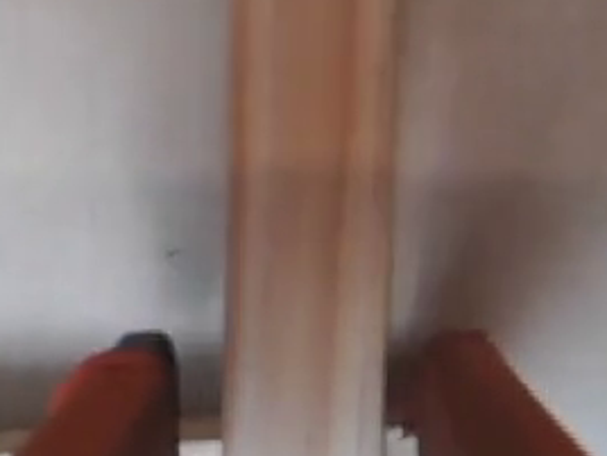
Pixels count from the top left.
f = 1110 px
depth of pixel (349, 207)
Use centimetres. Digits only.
10.9
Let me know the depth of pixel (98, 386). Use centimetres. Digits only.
10.2
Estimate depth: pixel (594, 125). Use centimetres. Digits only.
12.4
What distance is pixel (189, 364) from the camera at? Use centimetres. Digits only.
13.9
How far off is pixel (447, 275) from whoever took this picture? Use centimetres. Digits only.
13.1
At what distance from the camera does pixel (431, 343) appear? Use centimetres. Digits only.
12.2
